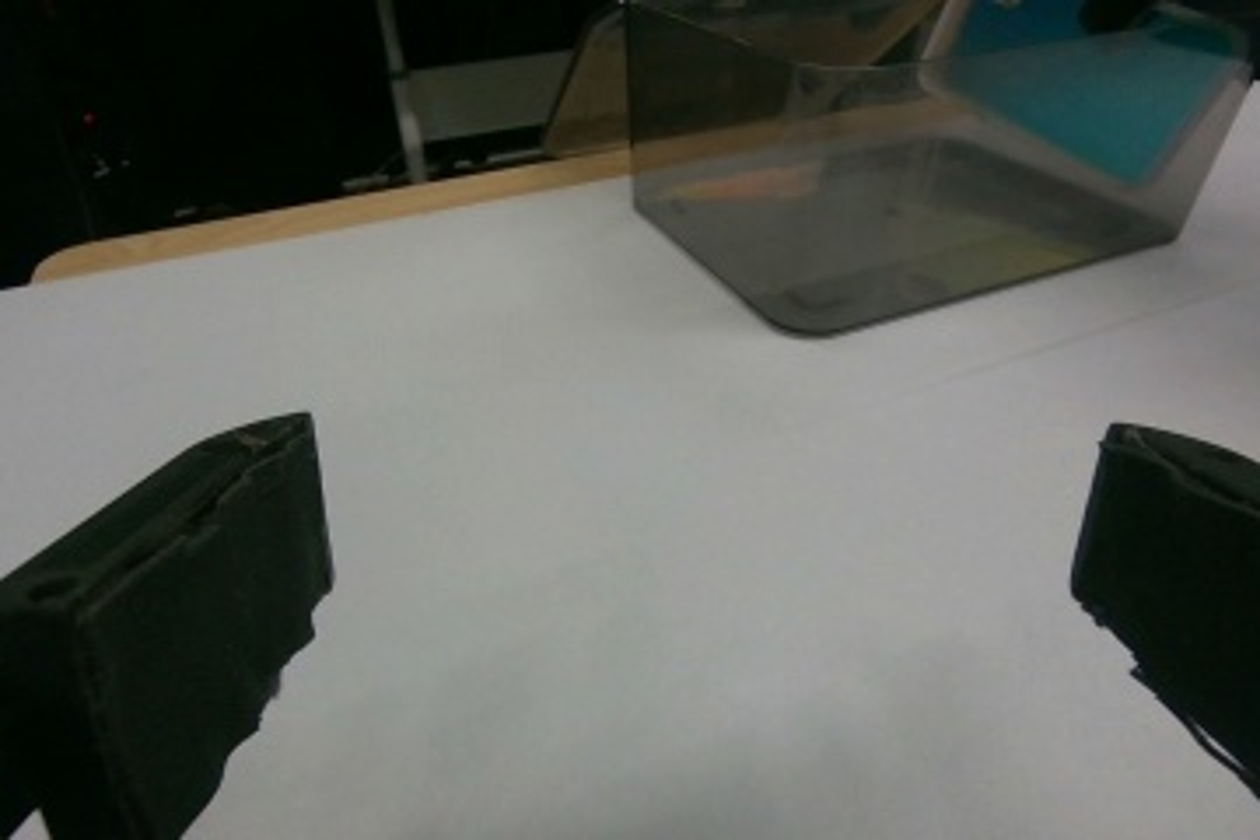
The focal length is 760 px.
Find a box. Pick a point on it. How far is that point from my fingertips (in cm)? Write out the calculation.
Where the fingertips would meet: at (694, 471), depth ≈ 11.4 cm
Box: at (918, 194), depth ≈ 27.3 cm
Forward = object depth - fingertip depth = 27.3 - 11.4 = 15.9 cm
Right of the fingertips ≈ 9.5 cm
Down from the fingertips ≈ -8.9 cm
Distance = √(forward² + right² + down²) = √(15.9² + 9.5² + (-8.9)²) = 20.5 cm
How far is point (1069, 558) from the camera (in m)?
0.21
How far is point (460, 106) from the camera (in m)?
1.69
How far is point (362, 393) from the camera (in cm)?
27.8
